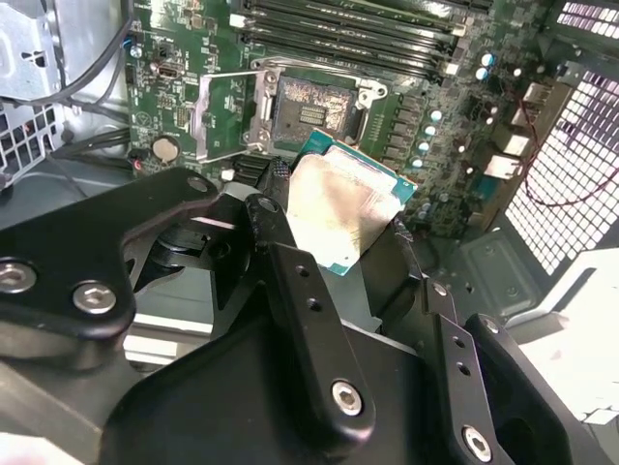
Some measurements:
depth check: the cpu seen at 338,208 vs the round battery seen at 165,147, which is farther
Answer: I think the round battery.
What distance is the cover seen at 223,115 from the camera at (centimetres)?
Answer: Estimated at 30.2cm.
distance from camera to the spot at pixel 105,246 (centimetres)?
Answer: It's about 7.2cm away.
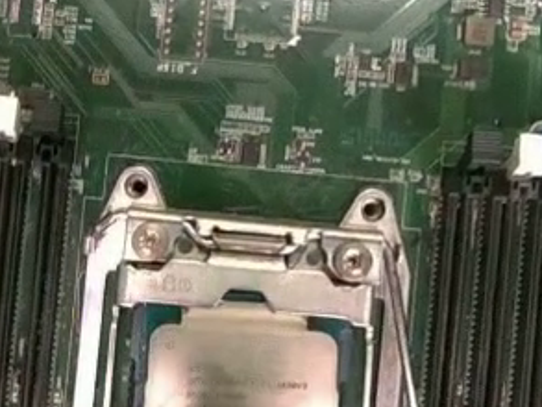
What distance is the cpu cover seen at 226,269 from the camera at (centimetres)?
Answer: Estimated at 16.8cm.
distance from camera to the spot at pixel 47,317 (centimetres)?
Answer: It's about 16.9cm away.
